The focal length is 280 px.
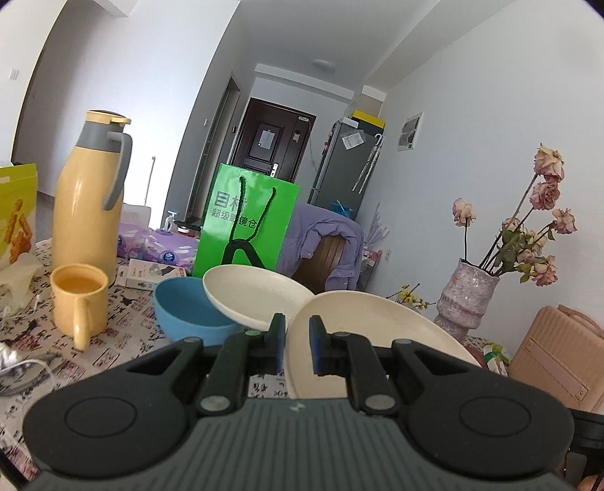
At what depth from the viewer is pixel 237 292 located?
46.3 centimetres

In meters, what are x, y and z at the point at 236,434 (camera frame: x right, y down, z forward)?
(-0.013, 0.037, 0.048)

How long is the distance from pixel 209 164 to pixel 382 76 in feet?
8.735

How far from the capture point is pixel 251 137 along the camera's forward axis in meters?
4.495

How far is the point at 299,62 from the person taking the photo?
338.9 centimetres

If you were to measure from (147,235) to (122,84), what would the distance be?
276.7cm

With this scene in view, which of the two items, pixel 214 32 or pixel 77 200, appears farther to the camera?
pixel 214 32

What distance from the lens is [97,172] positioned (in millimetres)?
346

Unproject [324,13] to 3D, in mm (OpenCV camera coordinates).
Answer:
(243, -2253, 1958)

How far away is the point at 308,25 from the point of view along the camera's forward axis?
89.08 inches

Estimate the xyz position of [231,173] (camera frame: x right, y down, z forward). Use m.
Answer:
(-0.132, -0.153, 0.529)

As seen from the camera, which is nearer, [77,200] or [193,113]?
[77,200]

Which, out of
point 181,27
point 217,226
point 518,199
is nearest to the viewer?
point 217,226

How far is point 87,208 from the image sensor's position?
0.352 metres

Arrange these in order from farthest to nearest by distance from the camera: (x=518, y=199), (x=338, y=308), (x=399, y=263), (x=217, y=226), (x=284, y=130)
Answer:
(x=284, y=130), (x=399, y=263), (x=518, y=199), (x=217, y=226), (x=338, y=308)

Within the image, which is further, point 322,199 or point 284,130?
point 284,130

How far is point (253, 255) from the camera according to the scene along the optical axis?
0.570 m

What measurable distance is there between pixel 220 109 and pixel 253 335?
3970 millimetres

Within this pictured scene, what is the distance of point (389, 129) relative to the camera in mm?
2727

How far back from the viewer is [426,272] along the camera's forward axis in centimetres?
146.2

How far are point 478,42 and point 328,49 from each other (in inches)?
80.17

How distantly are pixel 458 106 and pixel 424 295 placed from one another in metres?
1.224

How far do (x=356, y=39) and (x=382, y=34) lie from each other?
0.368 meters
